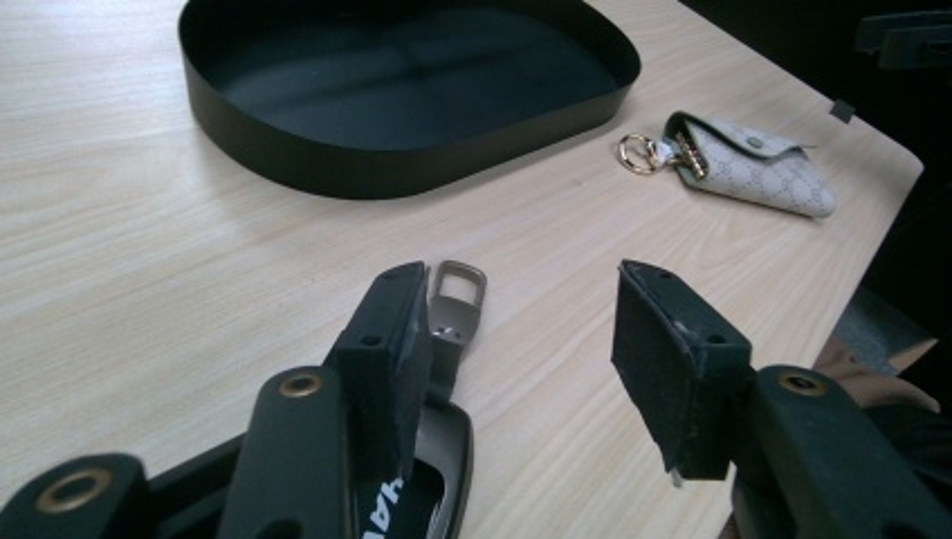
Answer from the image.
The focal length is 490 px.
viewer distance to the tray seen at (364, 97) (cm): 26.6
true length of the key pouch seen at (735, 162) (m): 0.133
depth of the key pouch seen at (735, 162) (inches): 11.8
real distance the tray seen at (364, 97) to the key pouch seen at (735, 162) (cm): 22.5
